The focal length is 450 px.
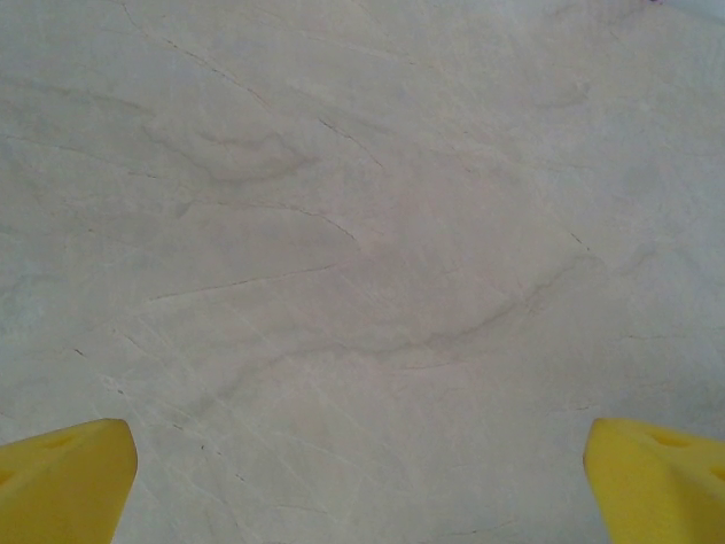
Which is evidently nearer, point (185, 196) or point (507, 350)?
point (185, 196)

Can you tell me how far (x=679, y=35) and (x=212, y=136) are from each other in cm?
43.1

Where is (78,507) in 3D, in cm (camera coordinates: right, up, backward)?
(-5.0, -4.2, -7.8)

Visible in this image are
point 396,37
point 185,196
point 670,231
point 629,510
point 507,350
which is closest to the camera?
point 629,510

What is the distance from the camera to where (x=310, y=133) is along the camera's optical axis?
0.281 metres

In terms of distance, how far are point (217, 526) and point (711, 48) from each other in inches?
21.89

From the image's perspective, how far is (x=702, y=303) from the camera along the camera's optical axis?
33.4 centimetres

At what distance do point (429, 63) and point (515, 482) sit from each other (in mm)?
281

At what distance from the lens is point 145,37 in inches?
10.54

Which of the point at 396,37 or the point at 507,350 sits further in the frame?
the point at 396,37

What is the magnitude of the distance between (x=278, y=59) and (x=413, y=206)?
0.425 ft

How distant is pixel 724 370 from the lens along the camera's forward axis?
0.322 m

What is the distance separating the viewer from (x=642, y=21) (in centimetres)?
40.6

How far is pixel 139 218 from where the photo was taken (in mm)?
238

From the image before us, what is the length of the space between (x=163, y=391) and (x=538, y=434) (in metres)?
0.213

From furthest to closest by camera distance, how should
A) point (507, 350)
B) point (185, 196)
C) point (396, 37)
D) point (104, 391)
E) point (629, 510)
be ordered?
1. point (396, 37)
2. point (507, 350)
3. point (185, 196)
4. point (104, 391)
5. point (629, 510)

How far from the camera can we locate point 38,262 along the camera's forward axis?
0.219 metres

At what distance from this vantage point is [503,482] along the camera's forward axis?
255mm

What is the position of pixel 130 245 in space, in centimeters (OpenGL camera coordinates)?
(-12.2, 1.4, -23.3)

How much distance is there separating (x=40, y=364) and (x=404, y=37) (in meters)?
0.303

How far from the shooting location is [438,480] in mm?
245

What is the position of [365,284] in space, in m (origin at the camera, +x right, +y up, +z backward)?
(0.002, -0.007, -0.264)

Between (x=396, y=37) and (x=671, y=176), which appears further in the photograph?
(x=671, y=176)
